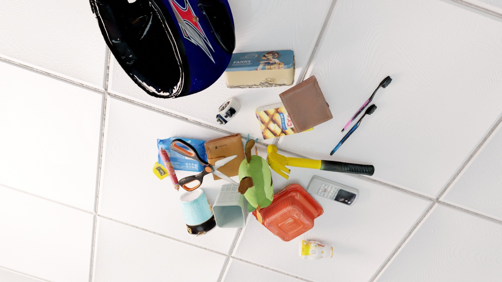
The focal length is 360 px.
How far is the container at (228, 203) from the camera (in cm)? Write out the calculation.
Endpoints: (230, 183), (230, 228)
Physical size ~ 13.5 cm
Apparent size = 228 - 183 = 45 px
Distance from the camera = focal length * physical size / apparent size = 360 * 13.5 / 45 = 108.0 cm
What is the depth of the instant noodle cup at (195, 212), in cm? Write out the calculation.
Endpoints: (191, 191), (204, 234)
Physical size ~ 14.2 cm
Apparent size = sqrt((204 - 191)**2 + (234 - 191)**2) = 45 px
Distance from the camera = focal length * physical size / apparent size = 360 * 14.2 / 45 = 113.6 cm
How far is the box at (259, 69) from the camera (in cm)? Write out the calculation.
Endpoints: (224, 73), (294, 68)
Physical size ~ 17.1 cm
Apparent size = sqrt((294 - 224)**2 + (73 - 68)**2) = 70 px
Distance from the camera = focal length * physical size / apparent size = 360 * 17.1 / 70 = 87.9 cm
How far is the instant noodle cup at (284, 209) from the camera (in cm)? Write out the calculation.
Endpoints: (269, 230), (312, 197)
Physical size ~ 16.7 cm
Apparent size = sqrt((312 - 269)**2 + (230 - 197)**2) = 54 px
Distance from the camera = focal length * physical size / apparent size = 360 * 16.7 / 54 = 111.3 cm
